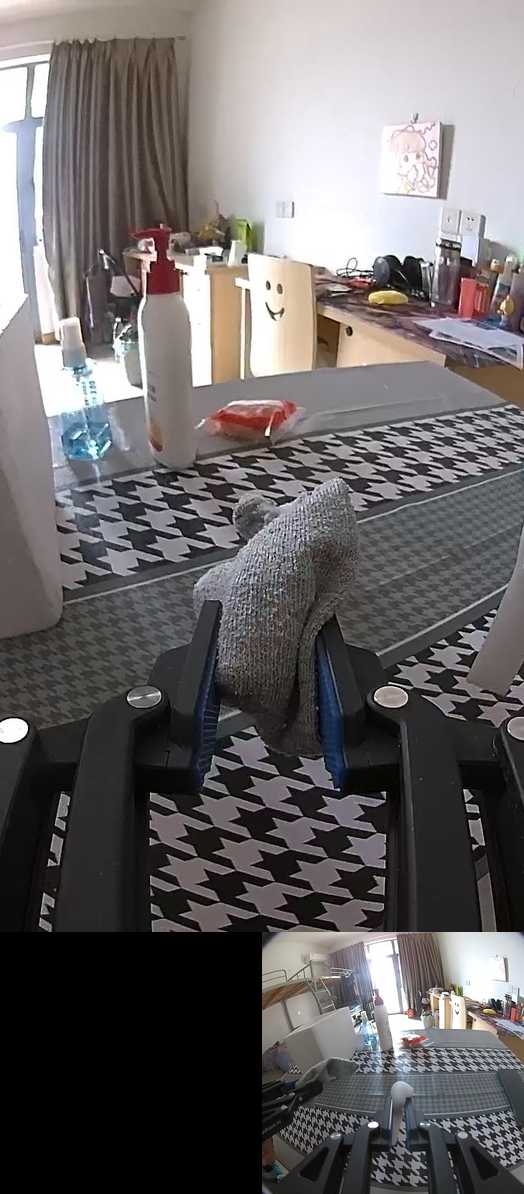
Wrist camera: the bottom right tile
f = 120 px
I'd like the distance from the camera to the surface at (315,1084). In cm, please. 14 cm
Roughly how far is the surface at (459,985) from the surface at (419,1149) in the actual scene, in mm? 2790 mm
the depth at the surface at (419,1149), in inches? 2 in
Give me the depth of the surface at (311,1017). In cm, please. 256 cm
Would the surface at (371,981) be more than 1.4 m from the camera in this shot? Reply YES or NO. YES
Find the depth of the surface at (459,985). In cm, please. 188 cm
